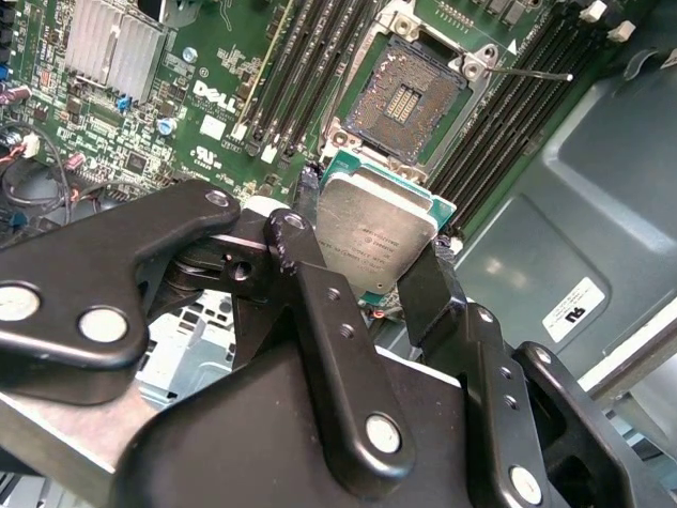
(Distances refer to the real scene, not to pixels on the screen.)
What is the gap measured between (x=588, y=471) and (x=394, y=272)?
0.08 metres

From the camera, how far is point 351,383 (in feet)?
0.23

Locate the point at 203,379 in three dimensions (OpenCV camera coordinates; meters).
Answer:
(-0.081, 0.075, 0.254)

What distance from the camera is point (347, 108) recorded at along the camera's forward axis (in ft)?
0.82

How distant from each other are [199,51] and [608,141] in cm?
22.9

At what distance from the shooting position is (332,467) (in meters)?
0.06

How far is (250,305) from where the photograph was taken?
0.11 m

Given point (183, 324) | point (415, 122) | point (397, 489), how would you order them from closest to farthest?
point (397, 489) < point (415, 122) < point (183, 324)

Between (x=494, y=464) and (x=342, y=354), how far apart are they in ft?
0.10

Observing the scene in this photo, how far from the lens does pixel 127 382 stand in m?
0.06

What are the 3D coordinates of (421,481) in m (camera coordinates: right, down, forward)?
(0.013, 0.036, 0.067)

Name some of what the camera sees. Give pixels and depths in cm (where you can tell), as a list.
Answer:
- cpu [374,234]: 14.7 cm
- thin wire locking lever [549,76]

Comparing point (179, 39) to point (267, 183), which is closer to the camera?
point (179, 39)

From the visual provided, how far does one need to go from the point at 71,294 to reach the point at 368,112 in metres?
0.22

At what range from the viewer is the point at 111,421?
0.199 feet

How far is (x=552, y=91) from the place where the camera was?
0.807ft

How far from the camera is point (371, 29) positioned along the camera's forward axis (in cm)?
22.9

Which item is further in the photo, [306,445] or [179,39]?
[179,39]
